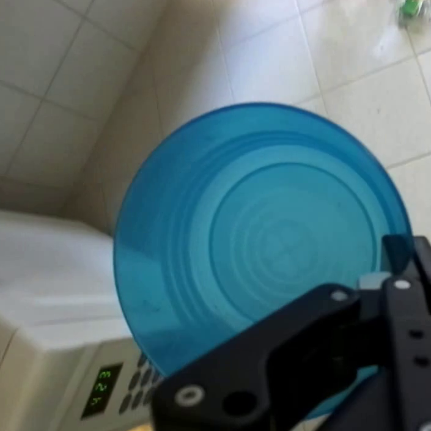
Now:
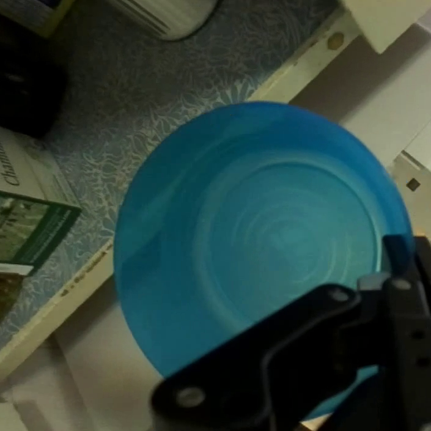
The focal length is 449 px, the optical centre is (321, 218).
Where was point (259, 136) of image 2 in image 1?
moved
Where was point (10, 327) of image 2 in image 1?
out of view
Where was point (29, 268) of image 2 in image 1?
out of view
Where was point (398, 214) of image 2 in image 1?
moved
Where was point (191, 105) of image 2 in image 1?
out of view
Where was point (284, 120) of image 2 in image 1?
moved
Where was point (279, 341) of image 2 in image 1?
on the gripper
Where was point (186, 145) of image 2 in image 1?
moved
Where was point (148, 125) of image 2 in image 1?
out of view
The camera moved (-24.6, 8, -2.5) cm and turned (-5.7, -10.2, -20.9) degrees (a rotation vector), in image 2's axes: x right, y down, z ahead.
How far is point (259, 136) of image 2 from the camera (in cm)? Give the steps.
Match in image 1: it moved, so can't triangulate
Depth by eye ≈ 16.6 cm
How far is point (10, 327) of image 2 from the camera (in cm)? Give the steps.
Match in image 1: out of view, so can't triangulate
Depth by eye ≈ 32.9 cm
